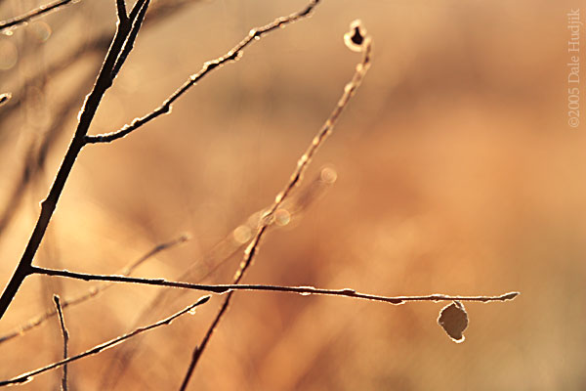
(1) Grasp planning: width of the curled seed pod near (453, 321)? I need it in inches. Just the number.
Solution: 0.4
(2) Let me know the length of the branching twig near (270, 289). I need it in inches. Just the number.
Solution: 6.4
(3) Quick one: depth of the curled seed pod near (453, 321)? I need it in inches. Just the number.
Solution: 14.6
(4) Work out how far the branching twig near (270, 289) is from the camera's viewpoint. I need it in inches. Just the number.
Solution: 12.9
